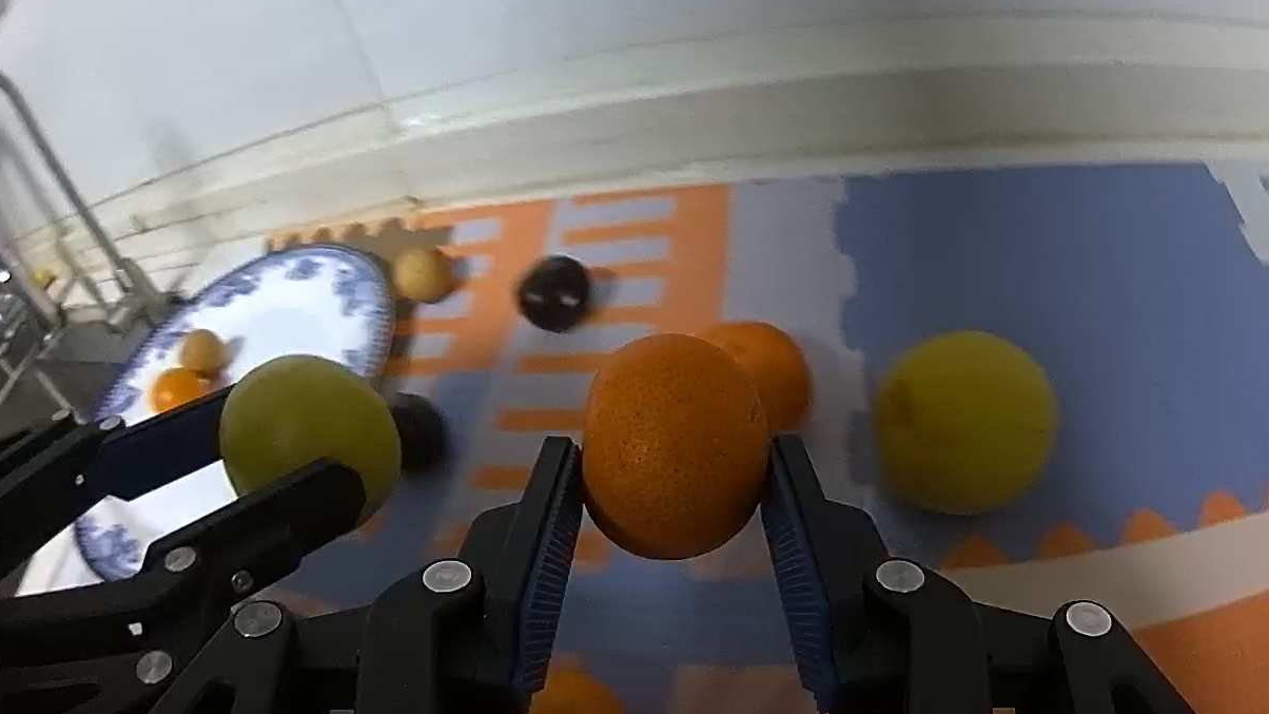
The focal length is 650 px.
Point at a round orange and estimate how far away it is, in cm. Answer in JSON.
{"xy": [674, 443], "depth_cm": 10.2}
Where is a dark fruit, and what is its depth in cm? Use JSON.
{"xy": [420, 427], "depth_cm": 20.4}
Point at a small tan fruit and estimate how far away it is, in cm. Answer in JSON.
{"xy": [423, 271], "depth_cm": 27.3}
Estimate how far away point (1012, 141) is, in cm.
28.0
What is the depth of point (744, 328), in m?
0.19
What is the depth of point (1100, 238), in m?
0.22
